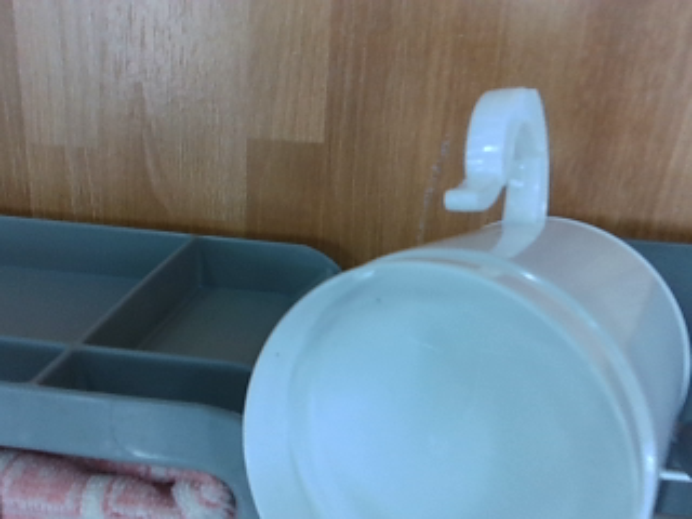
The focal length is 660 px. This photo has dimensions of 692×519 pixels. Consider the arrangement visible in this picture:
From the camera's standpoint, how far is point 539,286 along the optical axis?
10.1 cm

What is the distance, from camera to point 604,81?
215 mm

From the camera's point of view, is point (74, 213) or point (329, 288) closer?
point (329, 288)

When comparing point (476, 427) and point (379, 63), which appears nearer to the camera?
point (476, 427)

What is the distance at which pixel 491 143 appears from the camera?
0.131 meters

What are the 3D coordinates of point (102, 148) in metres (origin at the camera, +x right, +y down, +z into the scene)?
(-0.091, -0.039, 0.238)

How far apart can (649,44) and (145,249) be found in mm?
180

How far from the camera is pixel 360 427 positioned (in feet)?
0.376

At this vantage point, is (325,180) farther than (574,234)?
Yes

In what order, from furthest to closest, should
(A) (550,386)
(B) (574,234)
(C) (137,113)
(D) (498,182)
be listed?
1. (C) (137,113)
2. (B) (574,234)
3. (D) (498,182)
4. (A) (550,386)

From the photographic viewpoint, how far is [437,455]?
4.40 inches

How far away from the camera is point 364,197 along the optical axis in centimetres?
23.6

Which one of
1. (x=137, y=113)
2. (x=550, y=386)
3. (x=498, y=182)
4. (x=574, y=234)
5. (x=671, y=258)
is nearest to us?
(x=550, y=386)

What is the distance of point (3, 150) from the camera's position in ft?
0.792

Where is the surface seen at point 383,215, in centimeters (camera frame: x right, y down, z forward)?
(1.0, -1.6, 23.7)

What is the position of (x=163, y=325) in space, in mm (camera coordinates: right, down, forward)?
(-58, 20, 200)

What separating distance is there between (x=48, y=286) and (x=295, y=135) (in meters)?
0.099

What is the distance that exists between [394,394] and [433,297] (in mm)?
20

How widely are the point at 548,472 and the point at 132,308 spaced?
0.397 ft

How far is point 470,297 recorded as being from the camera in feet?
0.334

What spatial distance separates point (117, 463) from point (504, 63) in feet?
0.537

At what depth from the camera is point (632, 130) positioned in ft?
0.721

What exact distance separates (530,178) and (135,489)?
10.9cm
